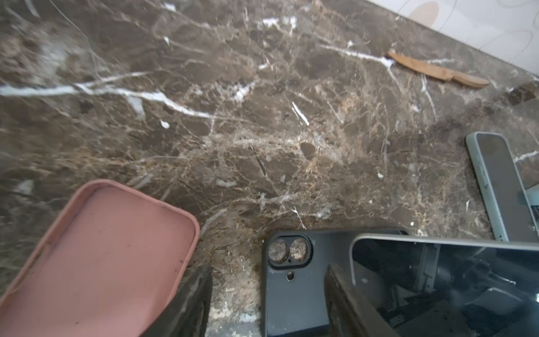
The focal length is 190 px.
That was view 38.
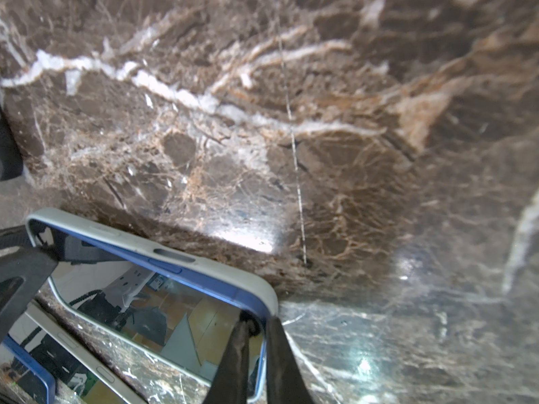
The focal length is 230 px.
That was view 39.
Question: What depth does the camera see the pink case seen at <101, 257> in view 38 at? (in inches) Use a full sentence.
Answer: Looking through the camera, the pink case seen at <101, 257> in view 38 is about 4.4 inches away.

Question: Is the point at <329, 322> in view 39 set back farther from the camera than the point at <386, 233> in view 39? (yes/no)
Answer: yes

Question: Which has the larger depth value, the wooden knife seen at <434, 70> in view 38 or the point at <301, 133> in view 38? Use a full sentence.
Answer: Of the wooden knife seen at <434, 70> in view 38 and the point at <301, 133> in view 38, the more distant from the viewpoint is the wooden knife seen at <434, 70> in view 38.

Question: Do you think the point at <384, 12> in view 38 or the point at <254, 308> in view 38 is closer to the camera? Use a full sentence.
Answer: Between the point at <254, 308> in view 38 and the point at <384, 12> in view 38, the nearer to the camera turns out to be the point at <254, 308> in view 38.

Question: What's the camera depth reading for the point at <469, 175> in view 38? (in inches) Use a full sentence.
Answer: The distance between the lens and the point at <469, 175> in view 38 is 9.7 inches.

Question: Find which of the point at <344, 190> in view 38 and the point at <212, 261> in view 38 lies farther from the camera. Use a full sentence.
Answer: Of the point at <344, 190> in view 38 and the point at <212, 261> in view 38, the one with the larger depth is the point at <344, 190> in view 38.

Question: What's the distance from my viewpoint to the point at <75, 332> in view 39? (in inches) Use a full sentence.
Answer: The distance between the lens and the point at <75, 332> in view 39 is 7.2 inches.

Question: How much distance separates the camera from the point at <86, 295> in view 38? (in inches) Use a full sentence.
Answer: The z-distance from the camera to the point at <86, 295> in view 38 is 4.2 inches.

